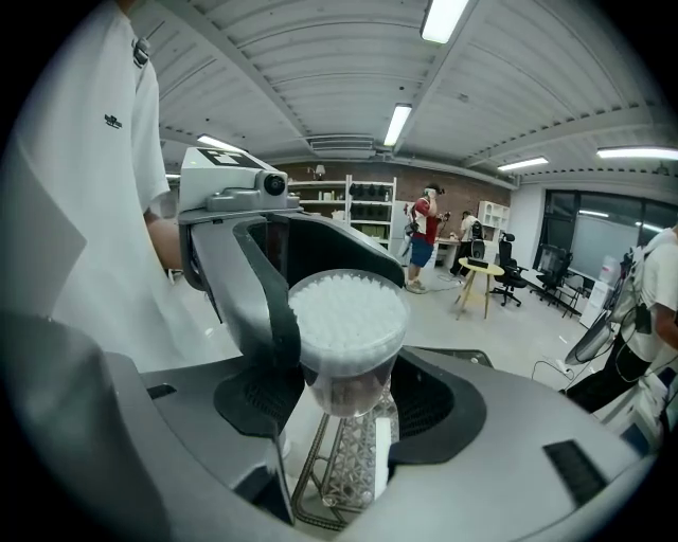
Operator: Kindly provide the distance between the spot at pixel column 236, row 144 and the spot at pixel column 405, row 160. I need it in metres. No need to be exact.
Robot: ~3.89 m
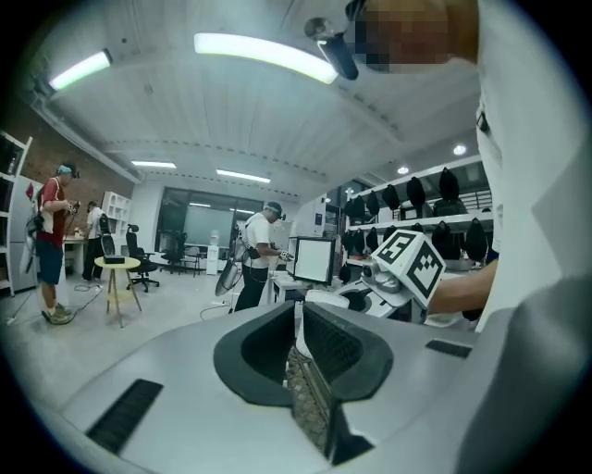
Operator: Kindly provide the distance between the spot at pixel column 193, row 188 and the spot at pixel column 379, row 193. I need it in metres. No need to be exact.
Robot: ~4.88 m
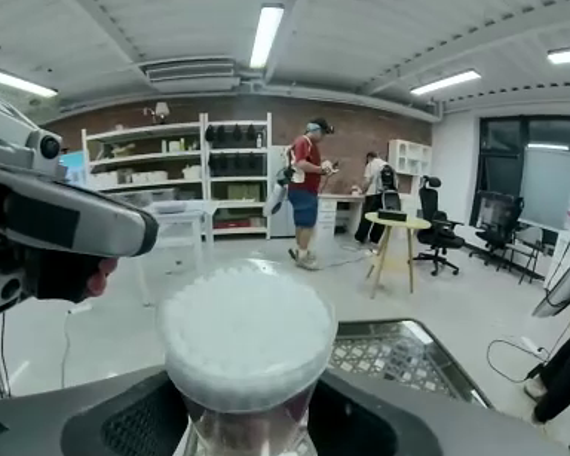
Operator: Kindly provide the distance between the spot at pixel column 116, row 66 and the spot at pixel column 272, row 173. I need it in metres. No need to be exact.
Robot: ~2.81 m
